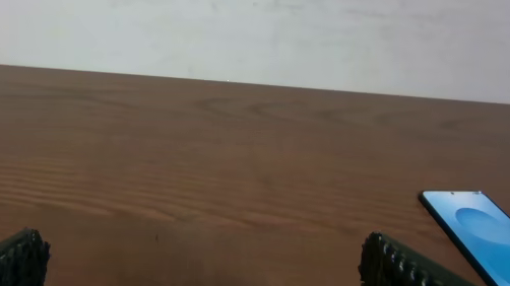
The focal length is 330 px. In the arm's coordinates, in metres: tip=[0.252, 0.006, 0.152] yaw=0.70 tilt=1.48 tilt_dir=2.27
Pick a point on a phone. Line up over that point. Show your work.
Phone: at (484, 239)
Spot straight below the gripper: below the picture
Gap right in the picture: about 0.273 m
Gap up in the picture: about 0.149 m
Picture right, in the arm's axes = (cos(yaw), sin(yaw)) = (cos(0.70), sin(0.70)) = (0.765, 0.644)
Picture up, in the arm's axes = (-sin(yaw), cos(yaw)) = (-0.644, 0.765)
Move = gap right * picture right + gap up * picture up = 0.273 * (0.765, 0.644) + 0.149 * (-0.644, 0.765) = (0.113, 0.290) m
Goal = tip + move = (0.252, 0.006) + (0.113, 0.290) = (0.365, 0.296) m
Length of the move = sqrt(0.113^2 + 0.290^2) = 0.311 m
Lined up before the move (within 0.02 m)? 0.311 >= 0.02, so no
